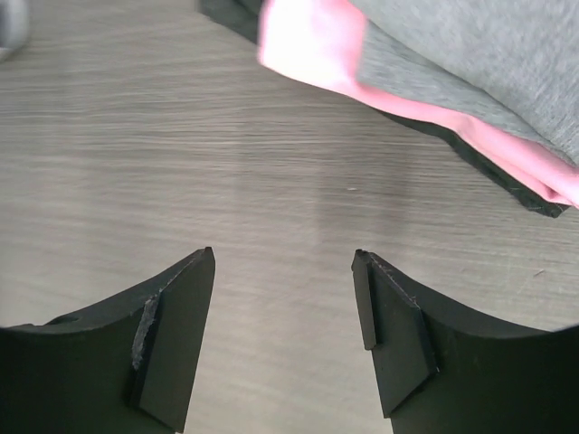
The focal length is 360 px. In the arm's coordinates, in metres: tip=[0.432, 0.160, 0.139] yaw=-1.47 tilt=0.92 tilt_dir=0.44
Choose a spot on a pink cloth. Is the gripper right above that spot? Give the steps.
Pink cloth: at (310, 38)
Going straight down, the gripper lands at: (351, 237)
Offset right in the image ≈ -0.019 m
Offset up in the image ≈ 0.130 m
Image right, in the arm's axes = (cos(yaw), sin(yaw)) = (cos(-1.47), sin(-1.47)) = (0.101, -0.995)
Image up, in the arm's axes = (-sin(yaw), cos(yaw)) = (0.995, 0.101)
Move = offset right × image right + offset up × image up = -0.019 × (0.101, -0.995) + 0.130 × (0.995, 0.101) = (0.127, 0.032) m
Target = tip + move = (0.432, 0.160) + (0.127, 0.032) = (0.559, 0.192) m
Distance to move = √(0.127² + 0.032²) = 0.131 m
Lined up (within 0.02 m)? 0.131 ≥ 0.02, so no
